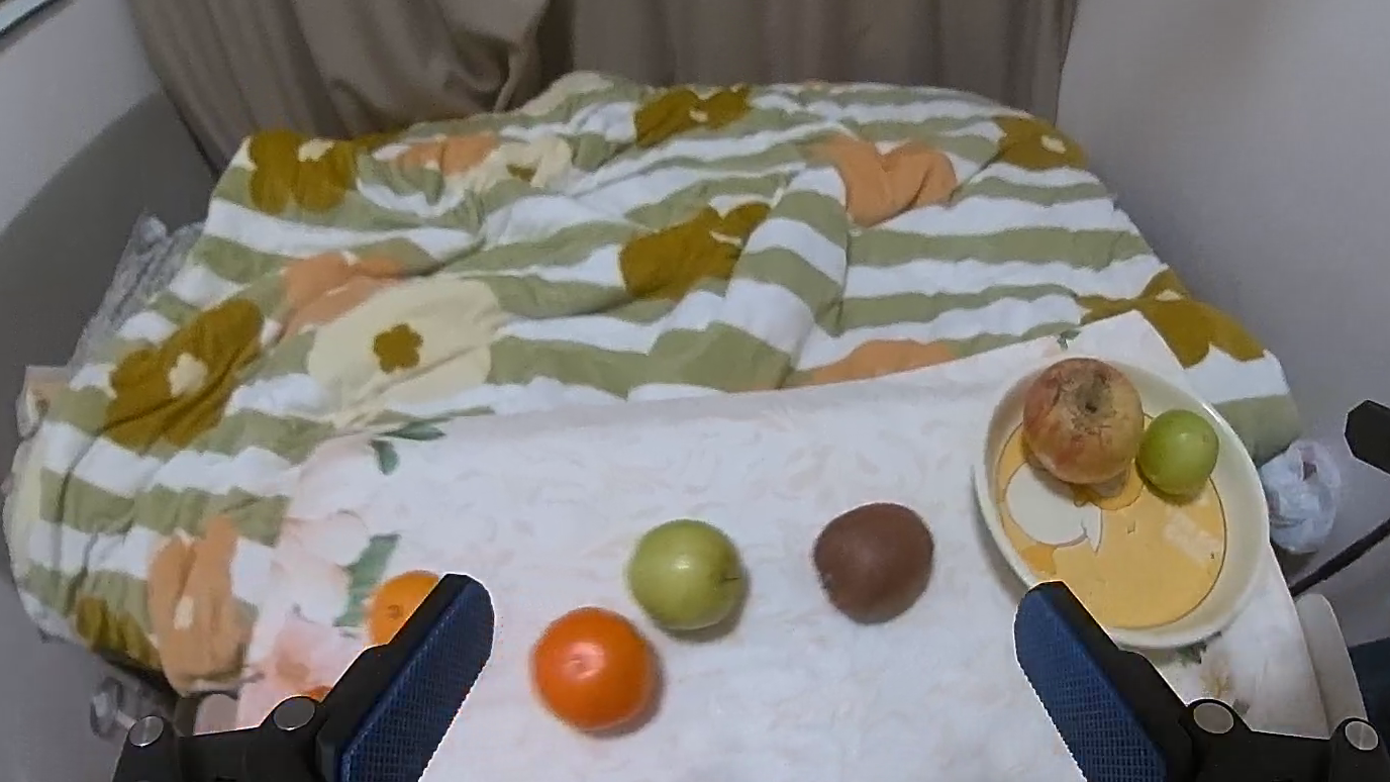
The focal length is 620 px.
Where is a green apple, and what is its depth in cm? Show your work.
Location: (684, 575)
Edge pixels: (634, 600), (740, 558)
Size in the image = sqrt((740 - 634)^2 + (600 - 558)^2) = 114 px
True size ≈ 5.4 cm
Distance = focal length * true size / size in the image = 620 * 5.4 / 114 = 29.4 cm
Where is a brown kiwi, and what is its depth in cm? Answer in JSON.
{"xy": [871, 562], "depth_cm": 28.4}
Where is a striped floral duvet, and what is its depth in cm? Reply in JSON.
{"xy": [601, 272], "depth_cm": 74.7}
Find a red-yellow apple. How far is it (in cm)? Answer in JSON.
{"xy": [1083, 420], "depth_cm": 30.2}
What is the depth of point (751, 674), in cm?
28.4
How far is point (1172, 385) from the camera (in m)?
0.349
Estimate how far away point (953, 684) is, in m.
0.275
